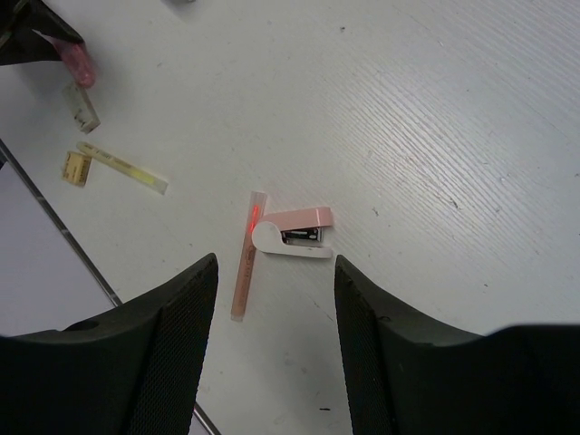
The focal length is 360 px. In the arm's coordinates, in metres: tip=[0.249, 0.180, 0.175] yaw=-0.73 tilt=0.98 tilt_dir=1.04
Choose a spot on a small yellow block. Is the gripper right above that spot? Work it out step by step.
Small yellow block: at (75, 172)
Going straight down, the gripper lands at: (337, 253)
Error right in the picture: about -0.277 m
Error up in the picture: about 0.082 m
Picture right, in the arm's axes = (cos(yaw), sin(yaw)) = (cos(-0.73), sin(-0.73)) = (0.745, -0.667)
Picture up, in the arm's axes = (-sin(yaw), cos(yaw)) = (0.667, 0.745)
Move = error right * picture right + error up * picture up = -0.277 * (0.745, -0.667) + 0.082 * (0.667, 0.745) = (-0.152, 0.246) m
Goal = tip + move = (0.249, 0.180) + (-0.152, 0.246) = (0.097, 0.426) m
Distance to move = sqrt((-0.152)^2 + 0.246^2) = 0.289 m
Lined up (within 0.02 m)? 0.289 >= 0.02, so no
